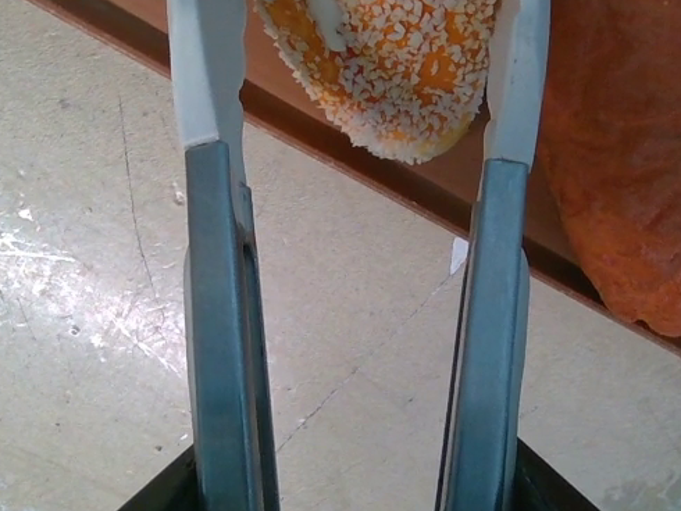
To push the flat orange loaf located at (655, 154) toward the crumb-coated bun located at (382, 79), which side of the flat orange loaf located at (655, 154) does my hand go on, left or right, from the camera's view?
right
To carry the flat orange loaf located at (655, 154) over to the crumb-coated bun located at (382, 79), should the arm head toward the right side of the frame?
no
